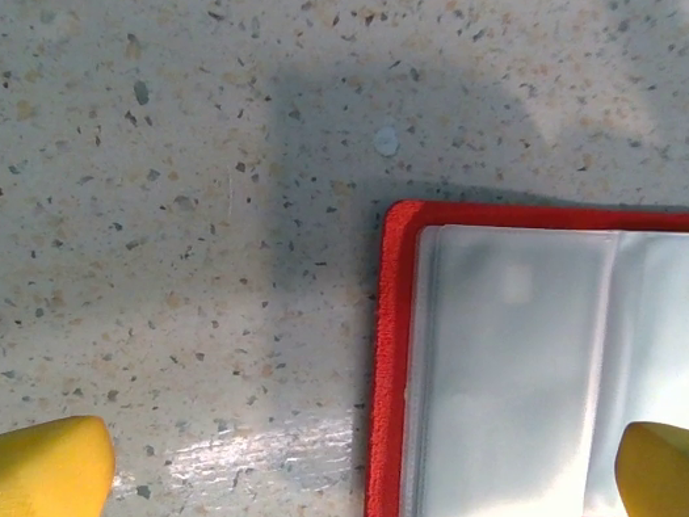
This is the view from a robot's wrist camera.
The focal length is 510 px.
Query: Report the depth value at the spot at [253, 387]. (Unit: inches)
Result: 5.6 in
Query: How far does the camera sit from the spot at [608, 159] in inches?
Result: 6.2 in
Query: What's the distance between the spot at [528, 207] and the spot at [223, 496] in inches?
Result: 4.7 in
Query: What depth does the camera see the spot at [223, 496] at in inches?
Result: 5.7 in
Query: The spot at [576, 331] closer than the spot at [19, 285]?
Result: no
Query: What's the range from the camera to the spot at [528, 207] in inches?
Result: 5.8 in
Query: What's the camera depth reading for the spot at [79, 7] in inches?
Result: 4.8 in
